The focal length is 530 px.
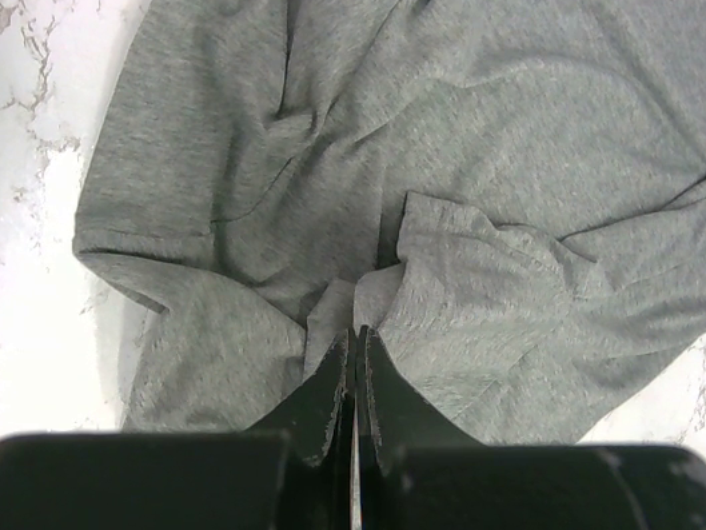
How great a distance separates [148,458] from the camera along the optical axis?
0.033m

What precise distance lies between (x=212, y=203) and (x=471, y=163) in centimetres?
14.6

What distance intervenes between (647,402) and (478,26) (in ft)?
1.008

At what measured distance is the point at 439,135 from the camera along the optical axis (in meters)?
0.288

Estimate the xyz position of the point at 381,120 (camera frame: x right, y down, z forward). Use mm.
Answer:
(14, -71, 260)

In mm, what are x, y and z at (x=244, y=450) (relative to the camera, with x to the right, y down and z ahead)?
(-7, 12, 33)

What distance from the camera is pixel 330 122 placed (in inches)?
10.04

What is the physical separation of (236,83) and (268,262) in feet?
0.280

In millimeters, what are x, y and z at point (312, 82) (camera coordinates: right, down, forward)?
(-18, -85, 244)

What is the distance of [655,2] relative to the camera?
0.319m

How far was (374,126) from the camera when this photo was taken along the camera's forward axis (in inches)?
10.23

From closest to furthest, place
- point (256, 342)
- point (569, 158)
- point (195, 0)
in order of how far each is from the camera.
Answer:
point (195, 0) < point (256, 342) < point (569, 158)

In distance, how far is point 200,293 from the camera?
23.4cm

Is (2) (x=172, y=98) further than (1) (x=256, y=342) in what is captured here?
No

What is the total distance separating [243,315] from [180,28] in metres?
0.131

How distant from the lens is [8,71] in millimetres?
216

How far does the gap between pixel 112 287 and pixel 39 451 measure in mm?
221

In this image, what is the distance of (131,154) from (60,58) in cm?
4.6

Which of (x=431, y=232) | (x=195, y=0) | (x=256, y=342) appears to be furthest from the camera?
(x=431, y=232)

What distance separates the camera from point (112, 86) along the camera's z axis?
23.0 centimetres

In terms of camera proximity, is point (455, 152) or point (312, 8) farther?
point (455, 152)

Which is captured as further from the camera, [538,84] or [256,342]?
[538,84]

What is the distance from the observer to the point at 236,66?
9.42 inches
